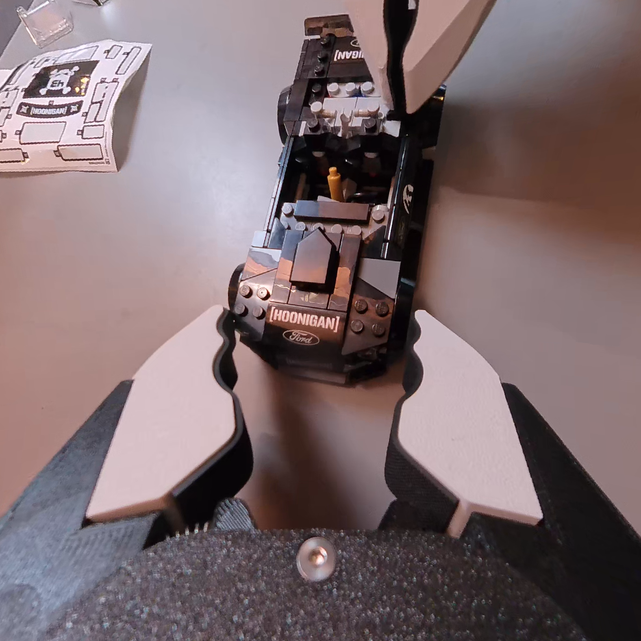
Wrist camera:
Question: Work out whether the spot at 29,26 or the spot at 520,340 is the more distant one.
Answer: the spot at 29,26

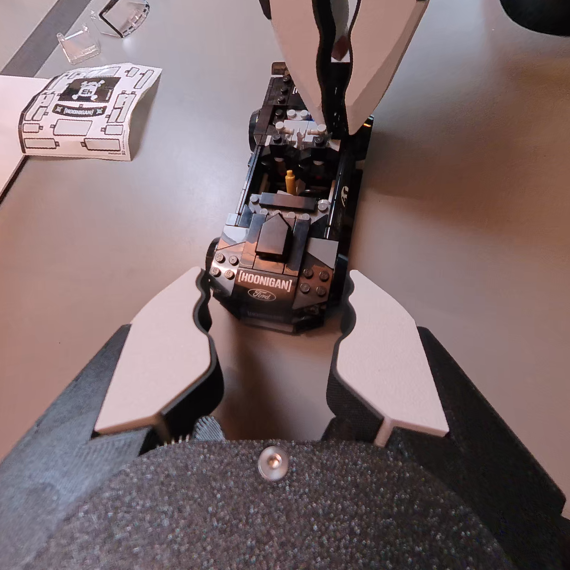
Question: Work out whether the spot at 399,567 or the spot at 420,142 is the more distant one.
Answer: the spot at 420,142

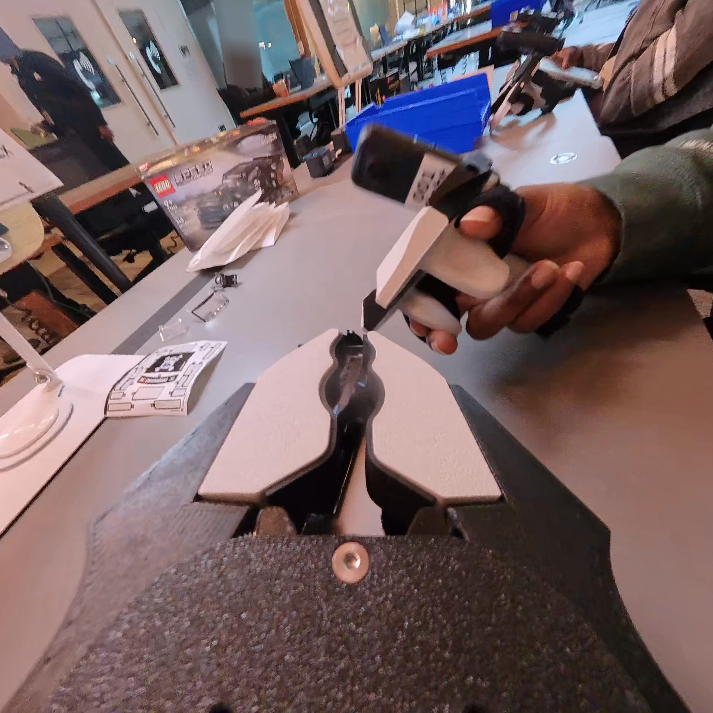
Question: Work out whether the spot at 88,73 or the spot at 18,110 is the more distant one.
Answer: the spot at 88,73

